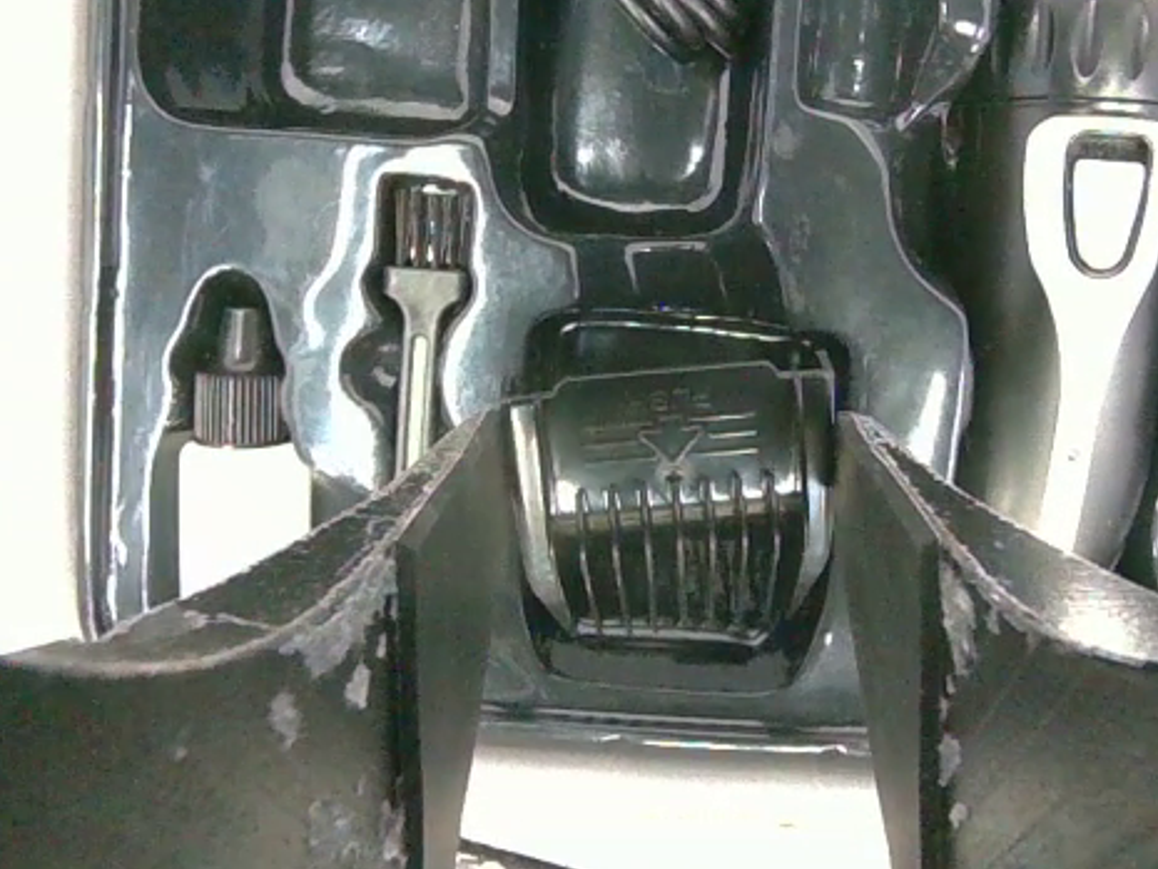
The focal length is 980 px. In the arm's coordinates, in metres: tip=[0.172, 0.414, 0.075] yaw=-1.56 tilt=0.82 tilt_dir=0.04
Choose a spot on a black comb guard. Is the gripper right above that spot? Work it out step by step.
Black comb guard: at (678, 479)
Going straight down, the gripper lands at: (672, 439)
Offset right in the image ≈ 0.001 m
Offset up in the image ≈ -0.005 m
Image right, in the arm's axes = (cos(yaw), sin(yaw)) = (cos(-1.56), sin(-1.56)) = (0.011, -1.000)
Image up, in the arm's axes = (-sin(yaw), cos(yaw)) = (1.000, 0.011)
Move = offset right * image right + offset up * image up = 0.001 * (0.011, -1.000) + (-0.005) * (1.000, 0.011) = (-0.005, -0.001) m
Goal = tip + move = (0.172, 0.414) + (-0.005, -0.001) = (0.167, 0.413) m
Length of the move = sqrt((-0.005)^2 + (-0.001)^2) = 0.005 m
Lined up (within 0.02 m)? 0.005 < 0.02, so yes
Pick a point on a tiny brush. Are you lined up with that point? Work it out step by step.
Tiny brush: at (422, 305)
Going straight down, the gripper lands at: (672, 439)
Offset right in the image ≈ -0.041 m
Offset up in the image ≈ 0.020 m
Image right, in the arm's axes = (cos(yaw), sin(yaw)) = (cos(-1.56), sin(-1.56)) = (0.011, -1.000)
Image up, in the arm's axes = (-sin(yaw), cos(yaw)) = (1.000, 0.011)
Move = offset right * image right + offset up * image up = -0.041 * (0.011, -1.000) + 0.020 * (1.000, 0.011) = (0.020, 0.041) m
Goal = tip + move = (0.172, 0.414) + (0.020, 0.041) = (0.192, 0.455) m
Length of the move = sqrt(0.020^2 + 0.041^2) = 0.046 m
Lined up (within 0.02 m)? 0.046 >= 0.02, so no
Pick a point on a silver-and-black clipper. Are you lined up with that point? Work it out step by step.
Silver-and-black clipper: at (1101, 78)
Going straight down, the gripper lands at: (672, 439)
Offset right in the image ≈ 0.069 m
Offset up in the image ≈ 0.056 m
Image right, in the arm's axes = (cos(yaw), sin(yaw)) = (cos(-1.56), sin(-1.56)) = (0.011, -1.000)
Image up, in the arm's axes = (-sin(yaw), cos(yaw)) = (1.000, 0.011)
Move = offset right * image right + offset up * image up = 0.069 * (0.011, -1.000) + 0.056 * (1.000, 0.011) = (0.057, -0.068) m
Goal = tip + move = (0.172, 0.414) + (0.057, -0.068) = (0.229, 0.346) m
Length of the move = sqrt(0.057^2 + (-0.068)^2) = 0.089 m
Lined up (within 0.02 m)? 0.089 >= 0.02, so no
